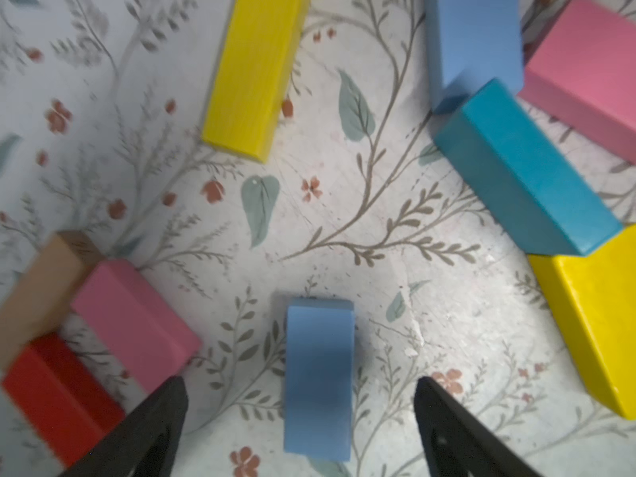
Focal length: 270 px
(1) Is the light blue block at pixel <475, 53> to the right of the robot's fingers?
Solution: Yes
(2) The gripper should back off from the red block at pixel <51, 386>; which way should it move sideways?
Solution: right
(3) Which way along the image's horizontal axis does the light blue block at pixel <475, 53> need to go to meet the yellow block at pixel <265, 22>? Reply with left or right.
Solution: left
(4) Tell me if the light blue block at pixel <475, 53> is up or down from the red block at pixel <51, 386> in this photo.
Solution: up
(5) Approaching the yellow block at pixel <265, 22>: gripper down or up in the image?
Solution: up
